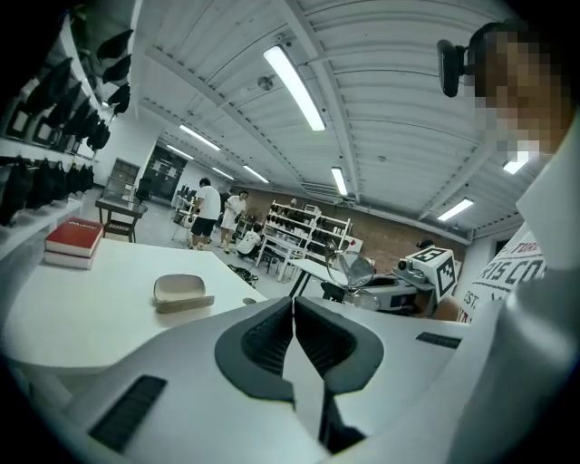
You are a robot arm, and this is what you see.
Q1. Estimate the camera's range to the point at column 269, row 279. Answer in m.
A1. Looks like 2.63 metres.

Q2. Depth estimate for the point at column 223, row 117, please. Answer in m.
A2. It's about 2.36 metres away.

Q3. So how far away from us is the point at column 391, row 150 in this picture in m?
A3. About 1.79 metres.

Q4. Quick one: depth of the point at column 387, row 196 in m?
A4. The depth is 3.32 metres.

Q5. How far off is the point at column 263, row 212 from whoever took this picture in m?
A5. 4.74 metres or so.

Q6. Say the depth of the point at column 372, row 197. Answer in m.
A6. About 3.74 metres from the camera.

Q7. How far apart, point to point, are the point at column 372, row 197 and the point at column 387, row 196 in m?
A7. Straight line: 0.47 metres.

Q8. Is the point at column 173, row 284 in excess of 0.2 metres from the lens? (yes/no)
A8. yes

